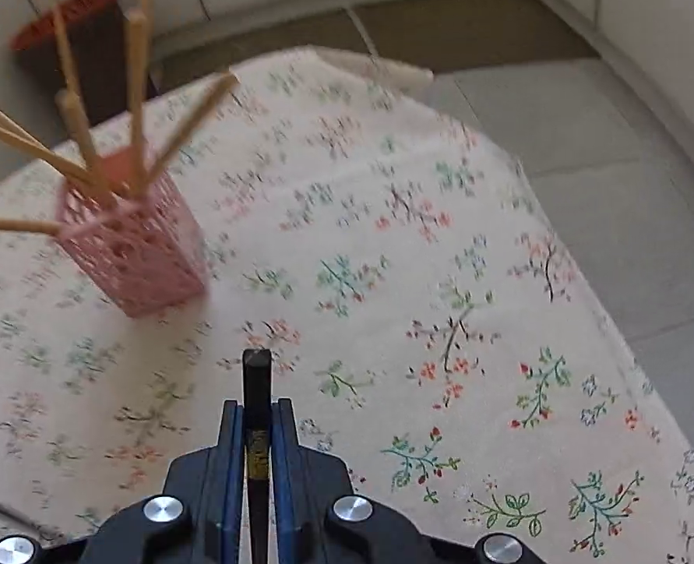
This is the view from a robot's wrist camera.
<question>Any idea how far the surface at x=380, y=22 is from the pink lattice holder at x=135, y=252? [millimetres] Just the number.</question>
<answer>1011</answer>
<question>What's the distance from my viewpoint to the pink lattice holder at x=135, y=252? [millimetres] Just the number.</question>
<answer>293</answer>
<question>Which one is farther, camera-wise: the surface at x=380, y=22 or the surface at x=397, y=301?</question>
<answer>surface at x=380, y=22</answer>
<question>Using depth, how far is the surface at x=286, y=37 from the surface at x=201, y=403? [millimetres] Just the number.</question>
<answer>1034</answer>
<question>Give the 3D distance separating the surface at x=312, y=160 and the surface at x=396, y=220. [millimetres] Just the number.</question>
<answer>105</answer>
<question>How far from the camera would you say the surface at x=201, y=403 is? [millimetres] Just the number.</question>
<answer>295</answer>
